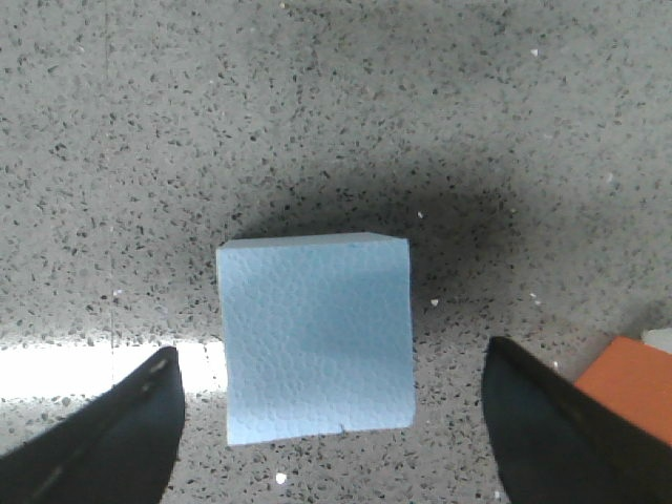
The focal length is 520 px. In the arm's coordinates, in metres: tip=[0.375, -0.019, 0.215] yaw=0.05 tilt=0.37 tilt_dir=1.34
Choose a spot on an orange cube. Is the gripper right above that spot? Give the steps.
Orange cube: at (628, 389)
Spot straight below the gripper: (330, 344)
Offset right in the image ~ 0.121 m
Offset up in the image ~ -0.030 m
Image right, in the arm's axes = (cos(yaw), sin(yaw)) = (cos(0.05), sin(0.05)) = (0.999, 0.050)
Image up, in the arm's axes = (-sin(yaw), cos(yaw)) = (-0.050, 0.999)
Move = offset right * image right + offset up * image up = 0.121 * (0.999, 0.050) + (-0.030) * (-0.050, 0.999) = (0.122, -0.024) m
New position = tip + move = (0.375, -0.019) + (0.122, -0.024) = (0.497, -0.043) m
Distance to move = sqrt(0.122**2 + (-0.024)**2) = 0.124 m
Lined up (within 0.02 m)? 0.124 >= 0.02, so no
